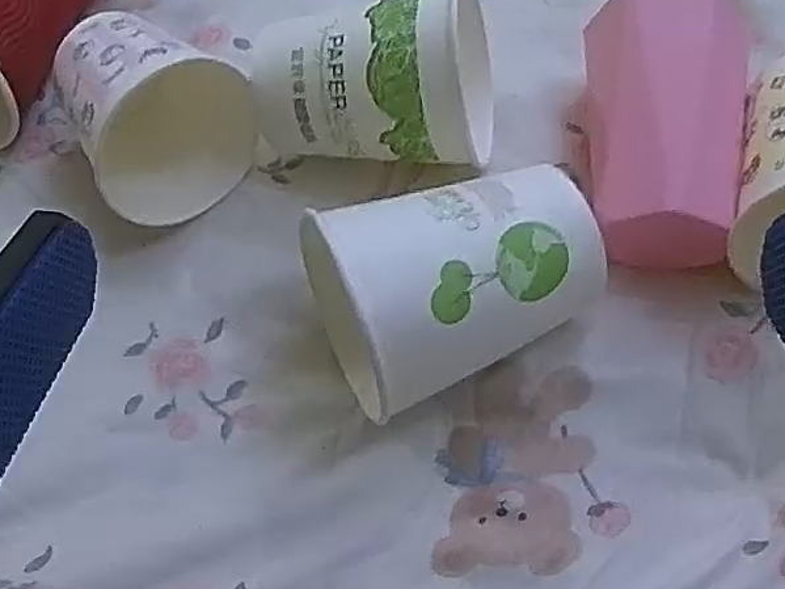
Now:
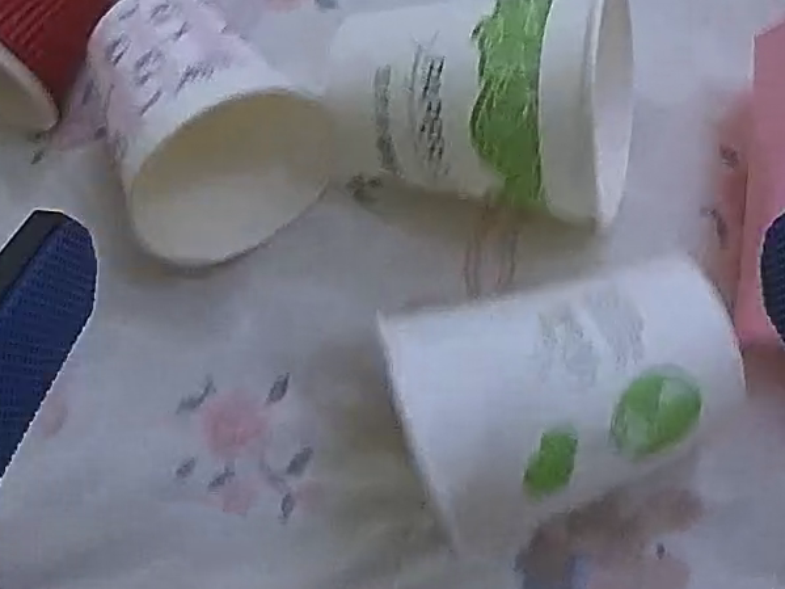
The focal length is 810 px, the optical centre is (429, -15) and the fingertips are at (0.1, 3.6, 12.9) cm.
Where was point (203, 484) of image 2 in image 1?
[149, 416]
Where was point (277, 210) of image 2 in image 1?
[210, 186]
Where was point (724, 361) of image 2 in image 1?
[587, 234]
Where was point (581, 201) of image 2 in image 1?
[457, 134]
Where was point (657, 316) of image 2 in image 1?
[525, 193]
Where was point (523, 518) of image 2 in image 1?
[439, 392]
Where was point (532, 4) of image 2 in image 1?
out of view
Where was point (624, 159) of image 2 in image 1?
[489, 131]
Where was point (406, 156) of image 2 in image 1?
[317, 113]
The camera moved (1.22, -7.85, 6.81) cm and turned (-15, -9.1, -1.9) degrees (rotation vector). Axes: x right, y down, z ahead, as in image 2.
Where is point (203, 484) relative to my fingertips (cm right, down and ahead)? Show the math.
Same point in image 1: (149, 416)
Lens distortion: too large to triangulate
Depth ≈ 21.0 cm
Right of the camera ≈ -7.0 cm
Down from the camera ≈ 15.5 cm
Offset = (right, down, depth) − fingertips = (-7.0, 15.5, 21.0) − (0.1, 3.6, 12.9) = (-7.1, 11.9, 8.1) cm
Is that point where the fingertips would close? no
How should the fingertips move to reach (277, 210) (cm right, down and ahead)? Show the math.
Same point in image 1: (210, 186)
Lens distortion: small
Corrected for the turn = (210, 186) rotated by (15, 9.1, 1.9) degrees = (345, -38)
Shift in y = -38 − 210 = -248 px
Pixels from centre = -38 − (-15) = -23 px
Depth = (focal length × move down − pixels from centre × move ahead) / shift = (810 × (-7.85) − (-23) × 6.81) / (-248) = (-6358.5 − (-156.63)) / (-248) = -6201.87 / (-248) = 25.0 cm
Right of the camera ≈ -4.9 cm
Down from the camera ≈ 7.2 cm
Offset = (right, down, depth) − fingertips = (-4.9, 7.2, 25.0) − (0.1, 3.6, 12.9) = (-5.0, 3.6, 12.1) cm
Is that point where the fingertips would close? no
